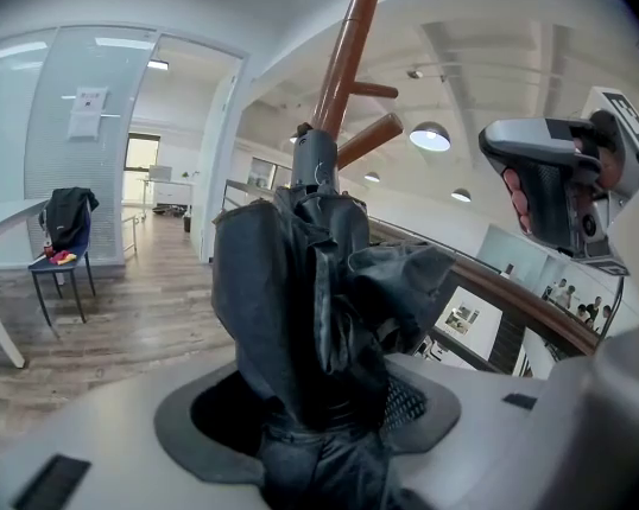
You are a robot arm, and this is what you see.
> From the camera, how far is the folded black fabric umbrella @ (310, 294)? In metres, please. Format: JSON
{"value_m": 0.077}
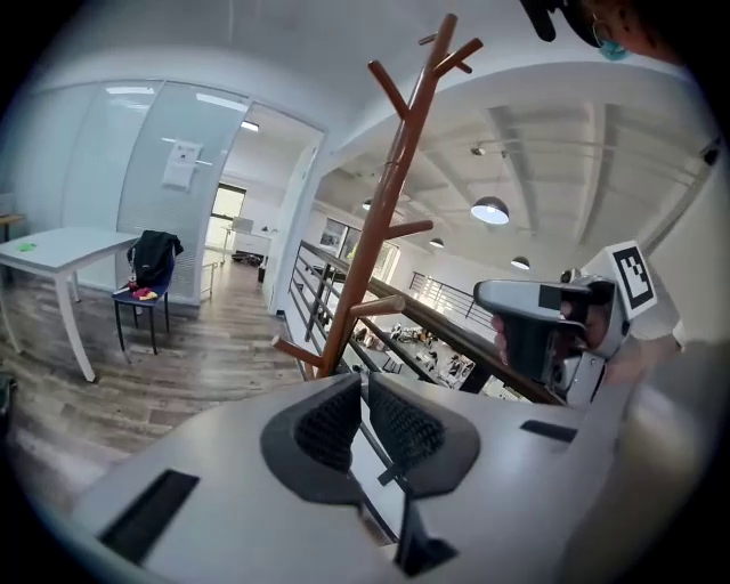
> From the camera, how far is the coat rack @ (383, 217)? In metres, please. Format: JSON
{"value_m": 0.215}
